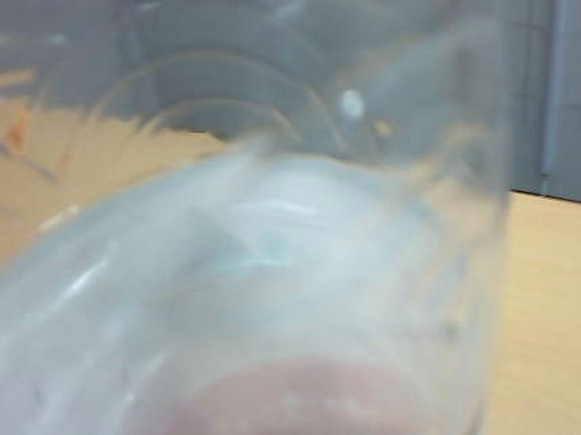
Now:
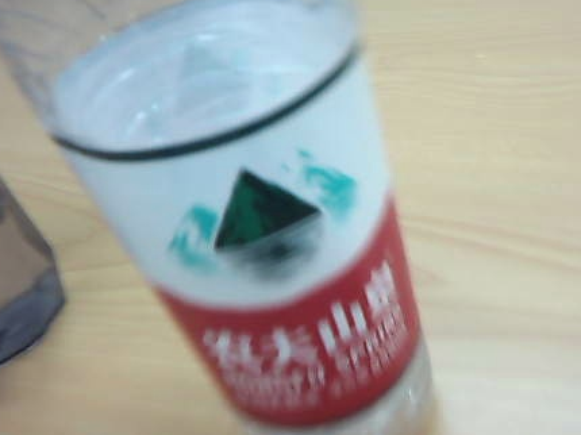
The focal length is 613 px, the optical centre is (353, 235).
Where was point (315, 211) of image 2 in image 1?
out of view
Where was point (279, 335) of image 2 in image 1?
out of view
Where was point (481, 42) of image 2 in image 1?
out of view
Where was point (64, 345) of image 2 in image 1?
out of view
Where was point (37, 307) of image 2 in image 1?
out of view
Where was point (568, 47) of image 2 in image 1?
out of view
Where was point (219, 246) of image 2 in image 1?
out of view
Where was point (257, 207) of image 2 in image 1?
out of view
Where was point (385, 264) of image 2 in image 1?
out of view
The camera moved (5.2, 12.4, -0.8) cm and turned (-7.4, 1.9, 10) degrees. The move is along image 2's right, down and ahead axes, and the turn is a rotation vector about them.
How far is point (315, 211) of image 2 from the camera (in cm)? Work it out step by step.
Same point in image 1: out of view, so can't triangulate
Estimated depth ≈ 11.8 cm
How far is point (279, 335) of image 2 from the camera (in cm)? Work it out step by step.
Same point in image 1: out of view, so can't triangulate
Estimated depth ≈ 13.5 cm
